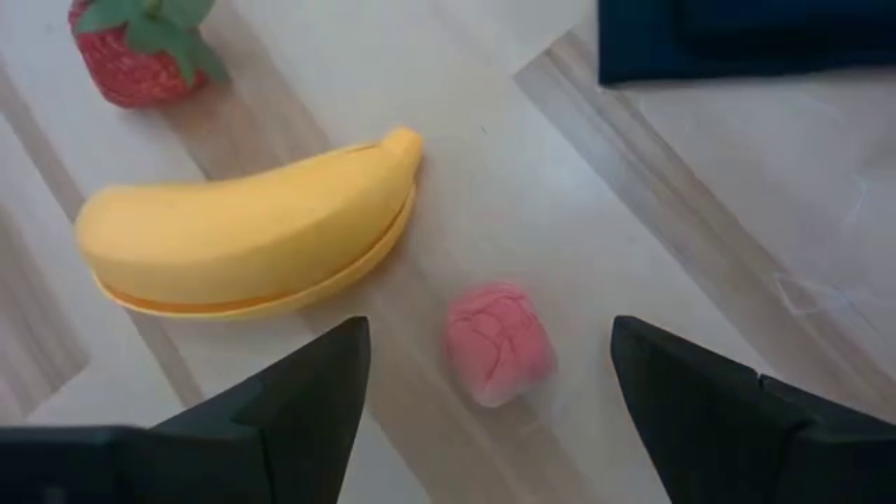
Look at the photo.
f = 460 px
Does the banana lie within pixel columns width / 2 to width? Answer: no
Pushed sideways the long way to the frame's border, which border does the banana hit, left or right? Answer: right
